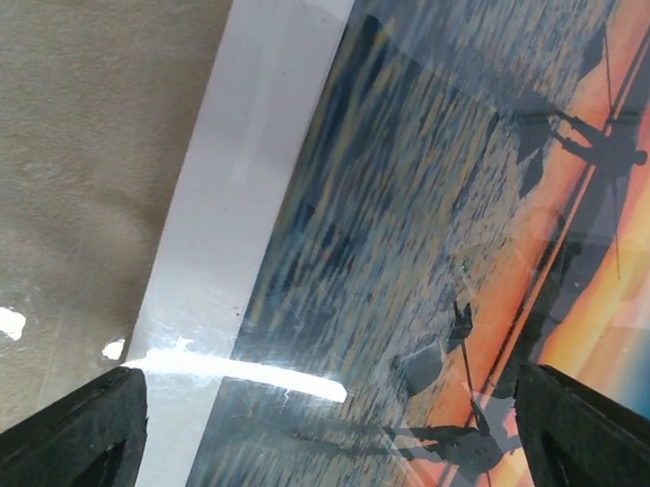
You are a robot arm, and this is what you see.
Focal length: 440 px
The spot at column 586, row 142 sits 14 cm from the camera.
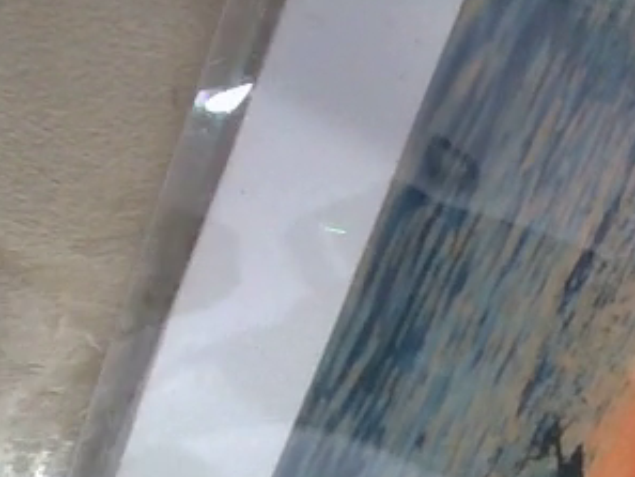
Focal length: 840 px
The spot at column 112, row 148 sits 11 cm from the camera.
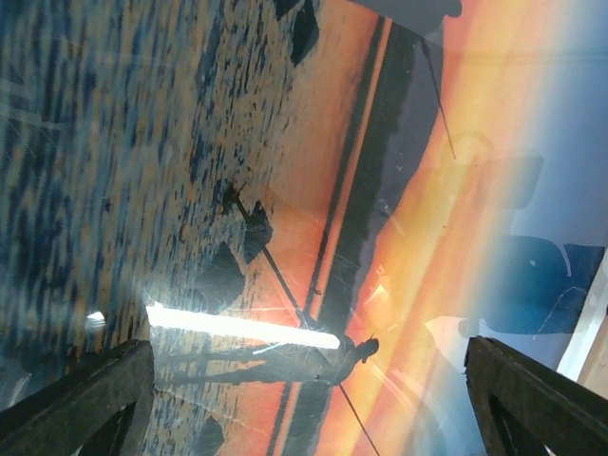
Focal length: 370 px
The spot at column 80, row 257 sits 9 cm from the camera.
